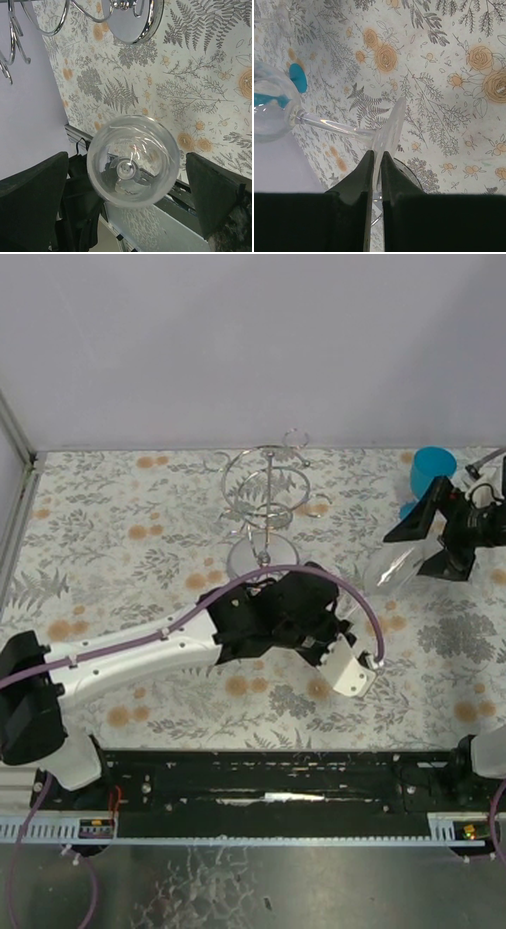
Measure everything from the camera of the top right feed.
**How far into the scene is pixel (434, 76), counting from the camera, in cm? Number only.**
28.3

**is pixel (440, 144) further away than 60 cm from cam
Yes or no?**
No.

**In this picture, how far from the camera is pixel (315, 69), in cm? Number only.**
45.6

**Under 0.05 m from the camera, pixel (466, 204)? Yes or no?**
Yes.

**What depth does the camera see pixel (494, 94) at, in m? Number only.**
0.241

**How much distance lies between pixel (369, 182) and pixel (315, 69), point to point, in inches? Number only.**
16.4

